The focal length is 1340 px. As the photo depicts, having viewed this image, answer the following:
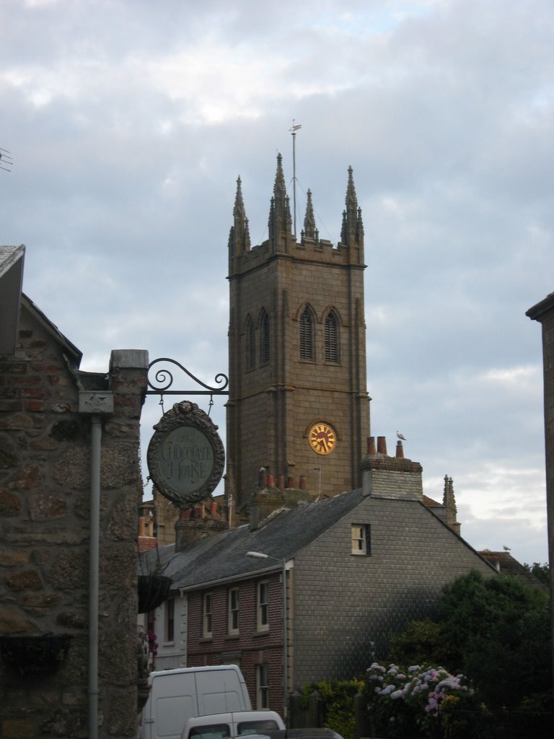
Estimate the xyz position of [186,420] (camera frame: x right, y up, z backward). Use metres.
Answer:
(-0.80, -0.45, -11.75)

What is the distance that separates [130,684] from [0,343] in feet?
9.74

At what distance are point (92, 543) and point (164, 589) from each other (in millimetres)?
1096

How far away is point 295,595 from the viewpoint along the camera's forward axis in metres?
37.7

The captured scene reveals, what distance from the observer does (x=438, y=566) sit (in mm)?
40000

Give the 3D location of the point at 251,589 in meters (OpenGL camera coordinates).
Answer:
(-0.76, -6.51, -39.62)

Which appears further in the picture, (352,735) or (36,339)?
(352,735)

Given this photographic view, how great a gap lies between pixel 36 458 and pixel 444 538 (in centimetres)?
3054

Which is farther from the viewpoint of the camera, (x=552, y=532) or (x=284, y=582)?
(x=284, y=582)

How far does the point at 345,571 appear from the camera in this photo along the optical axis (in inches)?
1519

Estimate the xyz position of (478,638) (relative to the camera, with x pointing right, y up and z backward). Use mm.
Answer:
(4376, -5832, -29000)

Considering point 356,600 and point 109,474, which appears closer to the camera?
point 109,474

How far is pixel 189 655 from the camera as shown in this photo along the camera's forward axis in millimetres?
43500

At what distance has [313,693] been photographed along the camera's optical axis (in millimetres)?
35219

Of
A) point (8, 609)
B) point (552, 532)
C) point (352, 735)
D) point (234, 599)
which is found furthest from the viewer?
point (234, 599)

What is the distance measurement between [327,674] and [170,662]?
950cm

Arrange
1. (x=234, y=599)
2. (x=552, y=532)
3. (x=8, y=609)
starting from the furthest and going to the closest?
(x=234, y=599)
(x=552, y=532)
(x=8, y=609)

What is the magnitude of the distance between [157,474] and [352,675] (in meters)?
27.9

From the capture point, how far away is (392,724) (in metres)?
30.5

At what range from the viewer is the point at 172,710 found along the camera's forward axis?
69.2 ft

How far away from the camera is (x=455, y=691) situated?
1134 inches

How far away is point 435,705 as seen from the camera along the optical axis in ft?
94.0

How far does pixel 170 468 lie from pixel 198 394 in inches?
28.3
